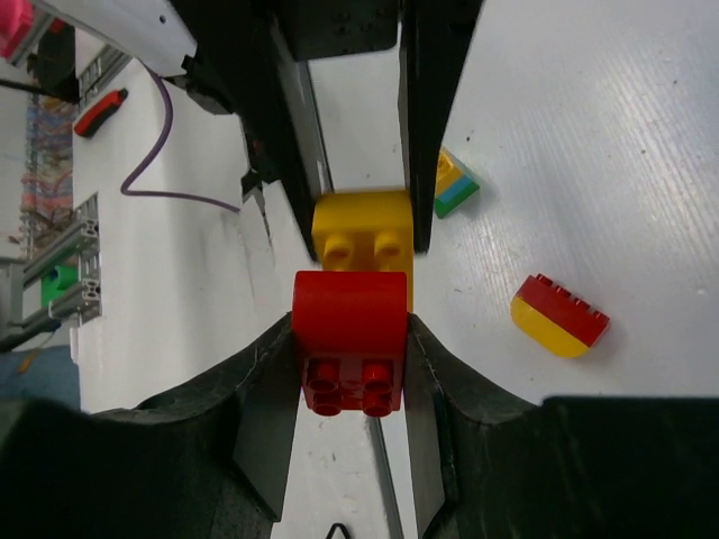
**Question:** How far away does pixel x=32, y=195 sit from the point where this was shot? Roughly is fine.
**Answer:** 187 centimetres, roughly.

**Question:** Which is farther from the spot the photo was taken from, pixel x=15, y=383 or pixel x=142, y=26?
**Answer:** It would be pixel x=15, y=383.

**Question:** between pixel x=93, y=103 and pixel x=661, y=298 which is further from camera
**Answer:** Pixel x=93, y=103 is deeper.

**Question:** Straight-line distance, pixel x=32, y=195 to pixel x=231, y=460? Roughly is fine.
**Answer:** It's about 232 centimetres.

**Question:** So how far away from us is pixel x=231, y=460 in this picture? Roughly is fine.
**Answer:** Approximately 7 centimetres.

**Question:** What is the Euclidean distance between pixel x=661, y=298 and pixel x=15, y=383? Roughly is fine.
**Answer:** About 104 centimetres.

**Question:** From the camera, how far is pixel x=48, y=62? Roughly is fine.
**Answer:** That's 153 centimetres.

**Question:** what is distance between pixel x=93, y=103 and pixel x=48, y=62
Roughly is fine.
**Answer:** I'd say 94 centimetres.

